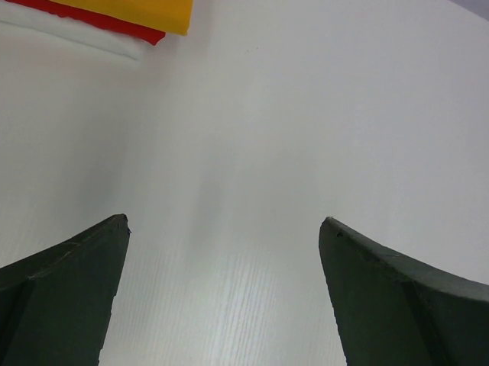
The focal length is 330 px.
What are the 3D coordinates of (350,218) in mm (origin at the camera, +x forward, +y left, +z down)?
(402, -125, 42)

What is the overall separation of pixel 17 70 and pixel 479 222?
0.591 metres

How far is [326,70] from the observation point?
0.420 meters

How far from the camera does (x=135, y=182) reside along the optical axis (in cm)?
31.8

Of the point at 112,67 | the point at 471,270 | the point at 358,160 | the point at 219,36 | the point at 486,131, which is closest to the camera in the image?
the point at 112,67

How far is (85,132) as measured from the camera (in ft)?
1.008

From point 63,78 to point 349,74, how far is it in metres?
0.335

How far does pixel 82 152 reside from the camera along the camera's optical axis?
30.4cm

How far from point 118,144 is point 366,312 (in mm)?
279

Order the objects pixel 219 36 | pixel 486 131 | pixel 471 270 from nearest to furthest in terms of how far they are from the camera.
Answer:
pixel 219 36
pixel 471 270
pixel 486 131

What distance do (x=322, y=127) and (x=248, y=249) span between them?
0.567ft

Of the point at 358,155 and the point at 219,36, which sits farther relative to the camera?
the point at 358,155

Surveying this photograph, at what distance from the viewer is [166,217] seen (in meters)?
0.324

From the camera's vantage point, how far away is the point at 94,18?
0.283m

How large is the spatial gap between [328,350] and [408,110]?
12.76 inches

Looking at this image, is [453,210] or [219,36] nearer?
[219,36]

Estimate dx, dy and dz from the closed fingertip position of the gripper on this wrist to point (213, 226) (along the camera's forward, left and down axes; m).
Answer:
(0.191, 0.021, 0.026)

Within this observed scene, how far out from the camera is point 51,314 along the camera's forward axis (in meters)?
0.082

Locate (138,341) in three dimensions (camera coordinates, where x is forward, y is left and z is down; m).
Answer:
(0.298, 0.099, 0.147)

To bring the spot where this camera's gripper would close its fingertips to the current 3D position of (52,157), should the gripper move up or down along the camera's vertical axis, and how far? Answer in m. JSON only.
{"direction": "up", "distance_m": 0.043}

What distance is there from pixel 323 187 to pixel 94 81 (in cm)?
27.5

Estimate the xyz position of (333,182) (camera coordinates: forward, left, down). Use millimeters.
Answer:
(400, -105, 0)

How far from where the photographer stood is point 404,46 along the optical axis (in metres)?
0.475

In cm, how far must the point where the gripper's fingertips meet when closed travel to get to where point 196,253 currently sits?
19.1

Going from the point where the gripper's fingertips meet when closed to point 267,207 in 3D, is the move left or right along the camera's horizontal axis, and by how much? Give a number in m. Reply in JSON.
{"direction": "right", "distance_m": 0.036}

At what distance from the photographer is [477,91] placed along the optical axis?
0.515 metres
